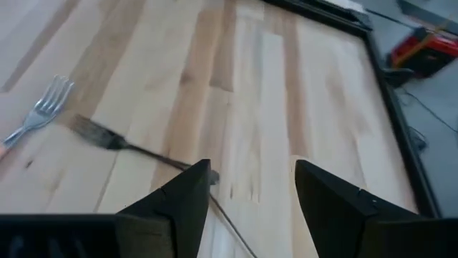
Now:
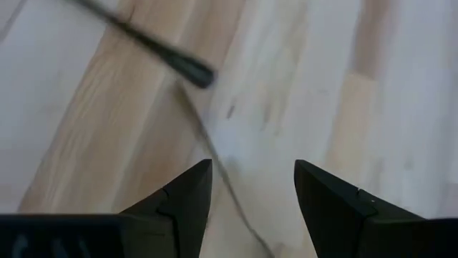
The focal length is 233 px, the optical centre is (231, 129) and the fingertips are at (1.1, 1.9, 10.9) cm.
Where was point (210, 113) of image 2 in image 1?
[220, 197]
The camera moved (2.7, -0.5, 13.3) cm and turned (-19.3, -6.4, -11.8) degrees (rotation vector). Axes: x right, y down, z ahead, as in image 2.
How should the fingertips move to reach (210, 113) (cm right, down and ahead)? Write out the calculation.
Match in image 1: (220, 197)
Lens distortion: small
Corrected for the turn = (220, 197) rotated by (19.3, 6.4, 11.8) degrees = (241, 116)
Shift in x = 241 − 210 = 31 px
Pixels from centre = 241 − 231 = 10 px
Depth = (focal length × move right − pixels from centre × move ahead) ÷ shift = (233 × 2.7 − 10 × 13.3) ÷ 31 = (629.1 − 133) ÷ 31 = 496.1 ÷ 31 = 16.0 cm
Right of the camera = (x − centre x) × depth ÷ focal length = (210 − 231) × 16.0 ÷ 233 = -1.4 cm
Down from the camera = (y − centre y) × depth ÷ focal length = (113 − 129) × 16.0 ÷ 233 = -1.1 cm
From the fingertips = (right, down, depth) − fingertips = (-1.4, -1.1, 16.0) − (1.1, 1.9, 10.9) = (-2.5, -3.0, 5.1) cm
Would closing now pinch that exact spot? no
